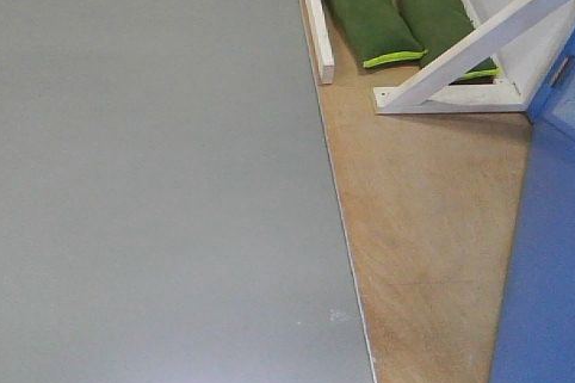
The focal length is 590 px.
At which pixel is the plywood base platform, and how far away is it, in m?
(430, 204), 1.492 m
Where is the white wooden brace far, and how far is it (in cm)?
(437, 96), 166.6 cm
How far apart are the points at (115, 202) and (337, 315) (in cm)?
61.6
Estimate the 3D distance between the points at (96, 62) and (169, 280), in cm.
77.9
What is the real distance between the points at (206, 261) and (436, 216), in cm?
58.4
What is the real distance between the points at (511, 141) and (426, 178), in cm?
26.7
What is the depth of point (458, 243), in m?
1.424
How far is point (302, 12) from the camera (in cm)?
197.0
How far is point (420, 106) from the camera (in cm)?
166.2
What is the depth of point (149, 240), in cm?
145.0
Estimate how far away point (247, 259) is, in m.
1.410
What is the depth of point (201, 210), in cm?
149.9
